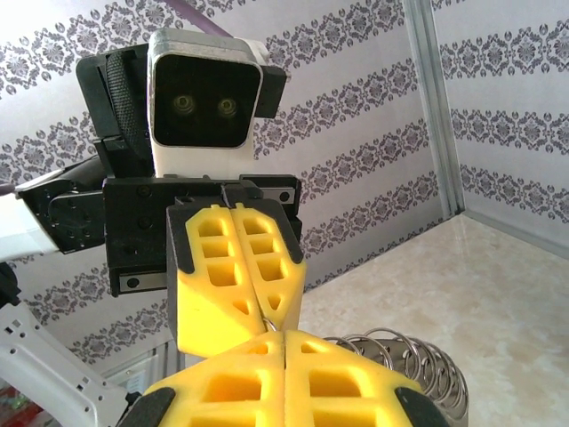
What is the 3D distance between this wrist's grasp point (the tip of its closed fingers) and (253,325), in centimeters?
2.5

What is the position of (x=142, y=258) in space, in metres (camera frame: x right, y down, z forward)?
(-0.070, 0.020, 0.172)

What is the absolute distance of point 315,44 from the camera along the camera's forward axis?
687mm

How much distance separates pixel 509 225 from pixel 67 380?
82.7 cm

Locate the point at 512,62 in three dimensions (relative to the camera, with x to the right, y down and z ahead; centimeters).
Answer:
(38.7, -26.2, 58.7)

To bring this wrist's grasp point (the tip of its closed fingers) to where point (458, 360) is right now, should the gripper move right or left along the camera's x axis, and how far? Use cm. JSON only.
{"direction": "right", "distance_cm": 25.5}

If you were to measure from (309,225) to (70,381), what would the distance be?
21.16 inches

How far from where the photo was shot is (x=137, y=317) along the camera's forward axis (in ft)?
2.51

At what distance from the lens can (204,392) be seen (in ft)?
0.21

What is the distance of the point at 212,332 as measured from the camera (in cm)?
12.2

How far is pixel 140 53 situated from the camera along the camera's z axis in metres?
0.20

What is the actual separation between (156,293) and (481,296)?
0.64 m

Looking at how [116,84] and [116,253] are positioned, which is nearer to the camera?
[116,253]

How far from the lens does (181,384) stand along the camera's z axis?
0.07 metres

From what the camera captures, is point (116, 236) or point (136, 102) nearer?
point (116, 236)

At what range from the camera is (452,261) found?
69.9 centimetres

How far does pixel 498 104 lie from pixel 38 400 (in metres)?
0.84

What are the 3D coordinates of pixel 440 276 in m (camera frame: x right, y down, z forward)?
(0.302, 0.114, 0.676)

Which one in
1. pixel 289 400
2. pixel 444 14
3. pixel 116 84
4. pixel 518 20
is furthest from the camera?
pixel 444 14

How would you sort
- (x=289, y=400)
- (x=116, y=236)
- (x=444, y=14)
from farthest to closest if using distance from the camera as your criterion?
(x=444, y=14) > (x=116, y=236) > (x=289, y=400)

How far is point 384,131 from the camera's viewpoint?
0.79 metres

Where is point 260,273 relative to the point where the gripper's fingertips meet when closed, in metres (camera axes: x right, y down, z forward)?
(-0.010, -0.013, 0.043)

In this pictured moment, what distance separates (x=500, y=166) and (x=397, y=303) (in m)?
0.36

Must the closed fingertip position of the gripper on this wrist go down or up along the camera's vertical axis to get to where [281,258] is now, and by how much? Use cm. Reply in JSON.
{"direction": "up", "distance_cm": 1.9}

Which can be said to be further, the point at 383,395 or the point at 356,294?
the point at 356,294

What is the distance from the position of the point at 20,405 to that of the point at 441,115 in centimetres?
103.5

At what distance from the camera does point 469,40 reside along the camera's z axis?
0.65 m
